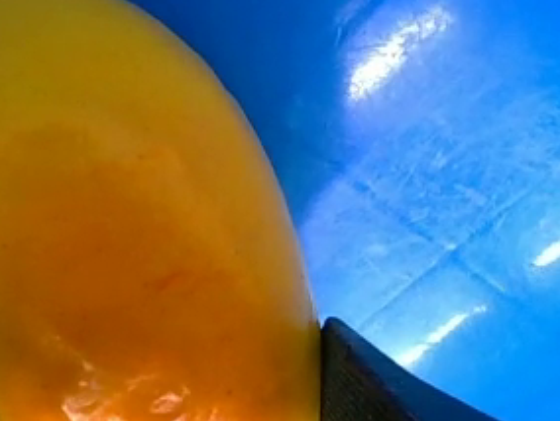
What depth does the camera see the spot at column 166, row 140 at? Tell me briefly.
It's 4.3 inches away.

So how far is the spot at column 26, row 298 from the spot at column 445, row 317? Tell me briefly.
~4.4 inches

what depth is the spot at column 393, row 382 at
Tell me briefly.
Approximately 4.2 inches.

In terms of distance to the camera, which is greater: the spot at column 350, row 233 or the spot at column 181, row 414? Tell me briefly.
The farther one is the spot at column 350, row 233.

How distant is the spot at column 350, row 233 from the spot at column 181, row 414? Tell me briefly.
They're about 2.7 inches apart.

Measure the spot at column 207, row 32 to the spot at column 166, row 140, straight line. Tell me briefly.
1.7 inches or so.

